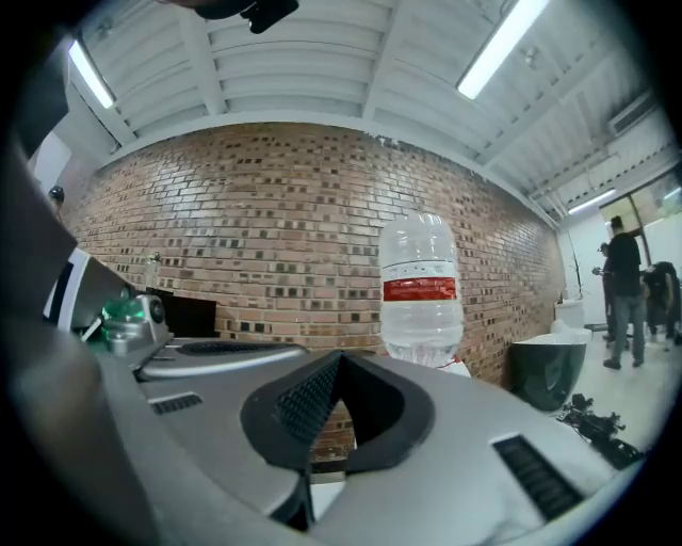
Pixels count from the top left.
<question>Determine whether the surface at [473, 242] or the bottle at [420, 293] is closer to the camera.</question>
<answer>The bottle at [420, 293].</answer>
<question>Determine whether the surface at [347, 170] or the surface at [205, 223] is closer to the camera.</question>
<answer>The surface at [205, 223].</answer>
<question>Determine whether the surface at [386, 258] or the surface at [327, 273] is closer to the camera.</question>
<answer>The surface at [386, 258].</answer>
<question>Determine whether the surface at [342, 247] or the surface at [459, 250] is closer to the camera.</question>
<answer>The surface at [342, 247].</answer>
